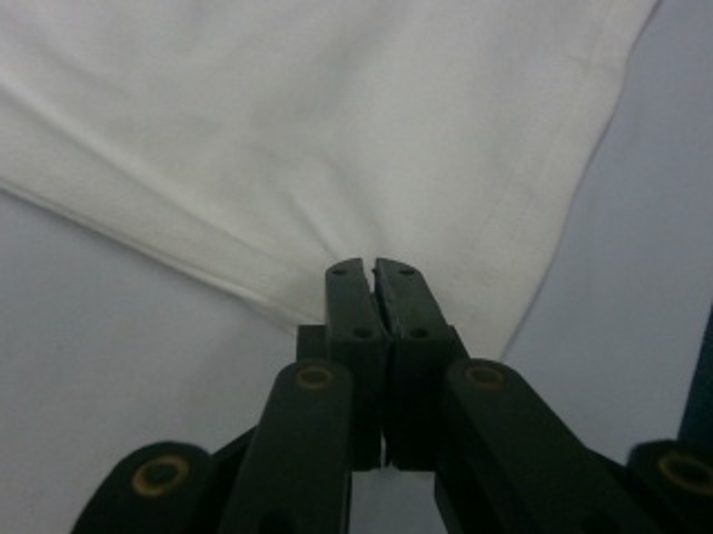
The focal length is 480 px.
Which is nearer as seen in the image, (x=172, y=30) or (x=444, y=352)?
(x=444, y=352)

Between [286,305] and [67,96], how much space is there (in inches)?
3.32

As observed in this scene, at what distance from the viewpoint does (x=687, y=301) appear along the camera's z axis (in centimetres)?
12.5

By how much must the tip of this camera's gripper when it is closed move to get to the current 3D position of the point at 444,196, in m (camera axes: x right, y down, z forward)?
(0.019, -0.025, 0.014)

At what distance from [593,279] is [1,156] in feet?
0.499

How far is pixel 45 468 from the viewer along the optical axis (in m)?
0.099

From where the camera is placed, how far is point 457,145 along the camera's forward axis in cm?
13.1

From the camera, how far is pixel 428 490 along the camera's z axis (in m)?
0.107

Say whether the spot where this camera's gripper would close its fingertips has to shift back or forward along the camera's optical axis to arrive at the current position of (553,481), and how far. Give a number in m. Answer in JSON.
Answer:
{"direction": "back", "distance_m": 0.061}

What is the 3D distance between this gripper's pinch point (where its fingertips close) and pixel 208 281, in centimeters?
3.9

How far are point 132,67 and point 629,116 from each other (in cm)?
13.7

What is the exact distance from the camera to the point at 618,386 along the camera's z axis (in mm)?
118

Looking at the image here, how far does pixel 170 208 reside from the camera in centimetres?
11.8

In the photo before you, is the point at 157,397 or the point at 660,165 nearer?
the point at 157,397

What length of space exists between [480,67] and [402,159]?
0.130ft

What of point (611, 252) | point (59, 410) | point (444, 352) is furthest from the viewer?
point (611, 252)

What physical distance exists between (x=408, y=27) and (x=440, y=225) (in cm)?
6.5

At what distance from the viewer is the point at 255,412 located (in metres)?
0.107

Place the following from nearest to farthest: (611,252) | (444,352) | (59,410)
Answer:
(444,352) < (59,410) < (611,252)

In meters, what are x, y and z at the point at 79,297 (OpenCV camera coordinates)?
(-0.065, 0.007, 0.109)

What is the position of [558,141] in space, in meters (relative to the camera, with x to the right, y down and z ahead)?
(0.055, -0.034, 0.135)

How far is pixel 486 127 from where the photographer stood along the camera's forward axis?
0.134 metres

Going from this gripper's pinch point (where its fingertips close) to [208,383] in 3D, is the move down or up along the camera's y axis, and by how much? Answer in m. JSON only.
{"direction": "down", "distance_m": 0.020}

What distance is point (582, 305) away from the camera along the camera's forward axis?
12.2cm

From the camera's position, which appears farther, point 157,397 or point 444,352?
point 157,397

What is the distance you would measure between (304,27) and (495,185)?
6.8cm

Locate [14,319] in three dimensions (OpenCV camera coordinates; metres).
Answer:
(-0.079, 0.012, 0.106)
